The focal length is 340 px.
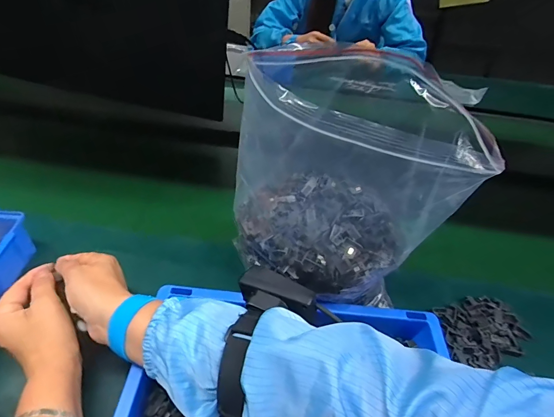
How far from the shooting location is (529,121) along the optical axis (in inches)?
38.33

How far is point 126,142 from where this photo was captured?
0.639m

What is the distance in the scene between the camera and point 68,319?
32.4 centimetres

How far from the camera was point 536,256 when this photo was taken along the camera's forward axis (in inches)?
29.51

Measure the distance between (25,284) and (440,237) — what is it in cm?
89.4

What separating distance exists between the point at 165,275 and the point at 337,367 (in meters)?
0.309

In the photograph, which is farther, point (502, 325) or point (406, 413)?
point (502, 325)

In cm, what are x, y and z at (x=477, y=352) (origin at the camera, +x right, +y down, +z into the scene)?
(24.1, 17.3, 41.3)

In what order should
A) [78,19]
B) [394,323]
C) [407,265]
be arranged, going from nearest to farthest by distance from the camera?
[394,323]
[78,19]
[407,265]

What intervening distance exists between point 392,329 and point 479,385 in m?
0.200

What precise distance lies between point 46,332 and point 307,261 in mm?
245

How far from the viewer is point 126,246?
48.2cm

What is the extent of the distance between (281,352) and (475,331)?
329mm

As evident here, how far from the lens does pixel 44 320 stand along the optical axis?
0.310 m

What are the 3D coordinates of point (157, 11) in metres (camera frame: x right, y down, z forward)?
(-0.210, -0.346, 0.601)

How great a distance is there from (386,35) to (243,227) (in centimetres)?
120.4

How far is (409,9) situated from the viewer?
1.231 m

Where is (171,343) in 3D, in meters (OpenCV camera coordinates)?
(-0.080, 0.102, 0.258)

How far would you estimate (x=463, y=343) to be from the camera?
42.1 cm

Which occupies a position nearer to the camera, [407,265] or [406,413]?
[406,413]

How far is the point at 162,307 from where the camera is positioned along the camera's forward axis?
29.1cm

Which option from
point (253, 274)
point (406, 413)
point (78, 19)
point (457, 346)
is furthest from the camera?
point (78, 19)

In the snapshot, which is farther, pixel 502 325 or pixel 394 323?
pixel 502 325
